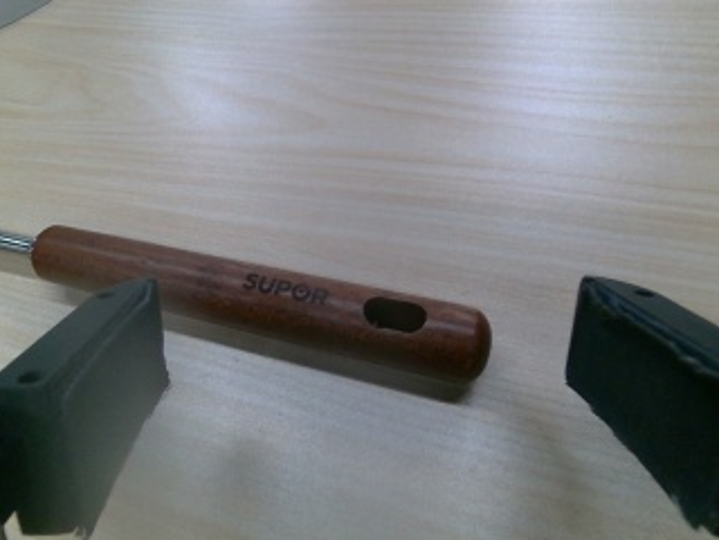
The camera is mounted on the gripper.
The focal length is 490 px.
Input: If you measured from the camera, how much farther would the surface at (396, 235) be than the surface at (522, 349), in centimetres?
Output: around 2.2 centimetres
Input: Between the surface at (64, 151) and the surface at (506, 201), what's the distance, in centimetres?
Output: around 16.3 centimetres
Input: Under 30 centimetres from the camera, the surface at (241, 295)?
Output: yes
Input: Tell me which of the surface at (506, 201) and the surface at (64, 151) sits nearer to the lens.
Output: the surface at (506, 201)
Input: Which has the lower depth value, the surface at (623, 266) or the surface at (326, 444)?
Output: the surface at (326, 444)
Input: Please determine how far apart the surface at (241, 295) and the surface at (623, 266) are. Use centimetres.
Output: around 10.2 centimetres
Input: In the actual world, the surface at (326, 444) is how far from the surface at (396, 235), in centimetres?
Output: around 6.4 centimetres
